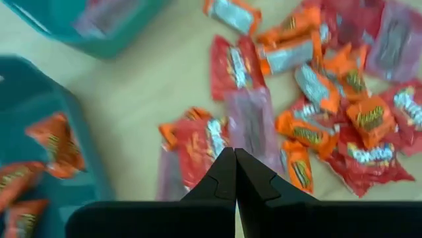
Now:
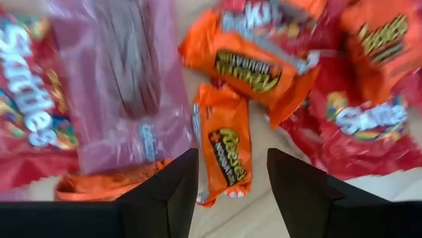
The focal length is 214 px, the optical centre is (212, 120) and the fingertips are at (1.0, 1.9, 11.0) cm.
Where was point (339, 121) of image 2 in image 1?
[355, 156]
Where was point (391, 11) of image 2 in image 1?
[372, 105]
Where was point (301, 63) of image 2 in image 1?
[331, 130]
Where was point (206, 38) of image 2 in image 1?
[288, 122]
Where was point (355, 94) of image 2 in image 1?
[361, 143]
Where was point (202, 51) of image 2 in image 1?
[287, 127]
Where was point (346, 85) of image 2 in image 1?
[355, 139]
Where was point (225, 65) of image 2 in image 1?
[298, 133]
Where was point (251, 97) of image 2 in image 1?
[309, 146]
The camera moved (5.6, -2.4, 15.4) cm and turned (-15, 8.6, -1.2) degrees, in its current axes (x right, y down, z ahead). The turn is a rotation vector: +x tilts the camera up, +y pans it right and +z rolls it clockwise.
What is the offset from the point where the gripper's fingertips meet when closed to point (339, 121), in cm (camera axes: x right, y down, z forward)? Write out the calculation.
Match in image 1: (355, 156)
Lens distortion: small, but the point shifts too little to triangulate reliably
Depth by eye ~ 11.7 cm
Right of the camera = (x - centre x) * depth / focal length = (339 - 212) * 11.7 / 214 = 6.9 cm
Down from the camera = (y - centre y) * depth / focal length = (121 - 120) * 11.7 / 214 = 0.1 cm
From the fingertips = (right, down, depth) - fingertips = (6.9, 0.1, 11.7) - (1.0, 1.9, 11.0) = (5.9, -1.8, 0.7) cm
Between the fingers? no
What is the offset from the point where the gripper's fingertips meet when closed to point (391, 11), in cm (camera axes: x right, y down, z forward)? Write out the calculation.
Match in image 1: (372, 105)
Lens distortion: small
Without the rotation = (372, 105) rotated by (15, -8.6, 1.2) degrees = (334, 53)
Shift in x = 334 - 391 = -57 px
Pixels from centre = 334 - 212 = 122 px
Depth = (focal length * move right - pixels from centre * move ahead) / shift = (214 * 5.6 - 122 * 15.4) / (-57) = (1198.4 - 1878.8) / (-57) = -680.4 / (-57) = 11.9 cm
Right of the camera ~ 10.1 cm
Down from the camera ~ -6.1 cm
From the fingertips = (right, down, depth) - fingertips = (10.1, -6.1, 11.9) - (1.0, 1.9, 11.0) = (9.1, -8.0, 0.9) cm
Between the fingers? no
